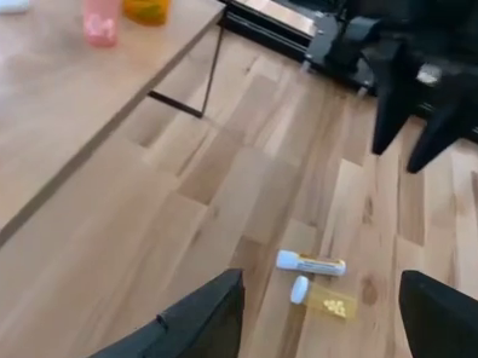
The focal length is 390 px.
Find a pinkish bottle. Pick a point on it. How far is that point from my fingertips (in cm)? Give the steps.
Where the fingertips would meet: pixel (330, 289), depth ~ 11.0 cm
Pinkish bottle: pixel (104, 32), depth ~ 29.5 cm
Forward = object depth - fingertip depth = 29.5 - 11.0 = 18.5 cm
Right of the fingertips ~ -15.4 cm
Down from the fingertips ~ -16.3 cm
Total distance = sqrt(forward**2 + right**2 + down**2) = sqrt(18.5**2 + (-15.4)**2 + (-16.3)**2) = 29.1 cm
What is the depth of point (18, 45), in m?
0.270
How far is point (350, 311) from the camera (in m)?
0.408
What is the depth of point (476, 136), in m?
0.713
